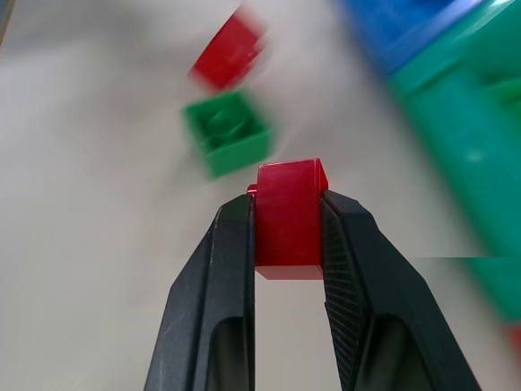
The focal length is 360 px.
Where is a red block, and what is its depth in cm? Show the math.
Location: (290, 217)
Opposite edges: (287, 162), (287, 279)
Size in the image = 279 − 162 = 117 px
Real size ≈ 3.2 cm
Depth = focal length × real size ÷ size in the image = 360 × 3.2 ÷ 117 = 9.8 cm
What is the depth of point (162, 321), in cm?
6.2
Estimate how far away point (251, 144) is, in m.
0.169
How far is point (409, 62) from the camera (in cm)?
17.3
